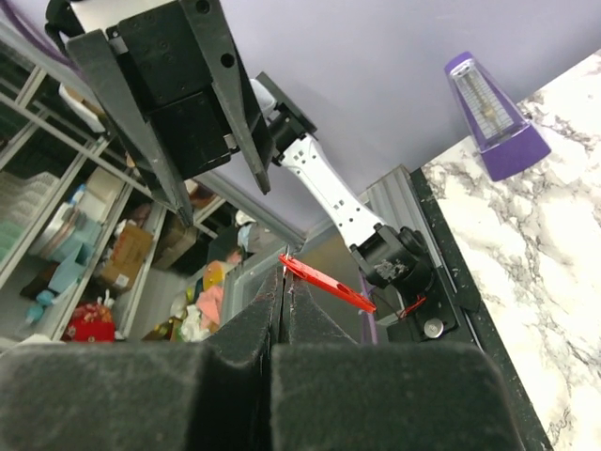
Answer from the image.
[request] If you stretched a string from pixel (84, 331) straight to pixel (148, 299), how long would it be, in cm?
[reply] 87.2 centimeters
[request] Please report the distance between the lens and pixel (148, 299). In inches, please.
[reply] 103.9 inches
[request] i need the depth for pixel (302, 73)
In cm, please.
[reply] 65.5 centimeters
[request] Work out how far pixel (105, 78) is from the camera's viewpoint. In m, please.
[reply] 0.197 meters
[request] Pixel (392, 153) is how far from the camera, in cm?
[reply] 77.9 centimeters
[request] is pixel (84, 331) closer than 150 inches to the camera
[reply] Yes
